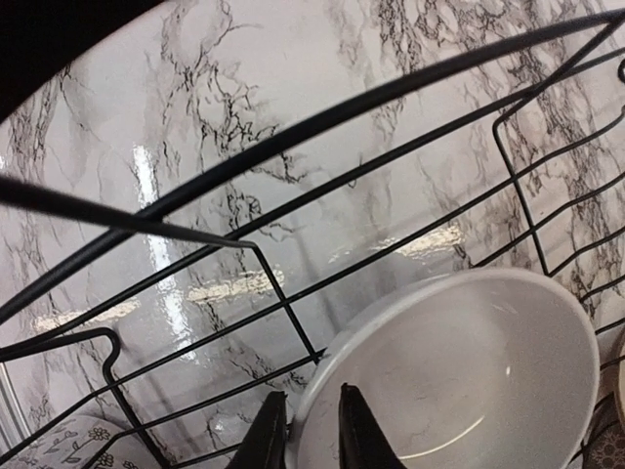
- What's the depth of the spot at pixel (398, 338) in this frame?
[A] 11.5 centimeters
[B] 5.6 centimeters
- [A] 11.5 centimeters
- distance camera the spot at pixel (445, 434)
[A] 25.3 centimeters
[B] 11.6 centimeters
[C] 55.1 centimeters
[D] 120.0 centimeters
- [B] 11.6 centimeters
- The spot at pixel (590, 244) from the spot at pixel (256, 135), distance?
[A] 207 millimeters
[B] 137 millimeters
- [A] 207 millimeters
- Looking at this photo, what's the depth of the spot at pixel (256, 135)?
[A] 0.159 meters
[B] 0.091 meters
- [A] 0.159 meters
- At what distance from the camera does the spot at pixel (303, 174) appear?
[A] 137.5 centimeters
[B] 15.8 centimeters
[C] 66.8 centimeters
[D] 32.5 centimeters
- [B] 15.8 centimeters
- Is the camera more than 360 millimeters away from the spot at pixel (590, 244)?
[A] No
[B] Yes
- [A] No
